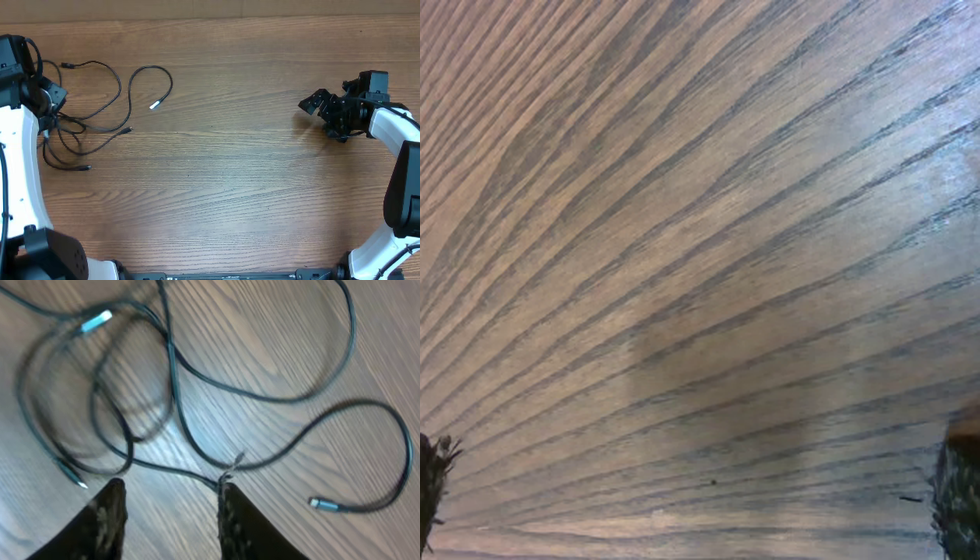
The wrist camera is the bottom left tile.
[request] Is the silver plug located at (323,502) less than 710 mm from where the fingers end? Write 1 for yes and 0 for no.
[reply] 1
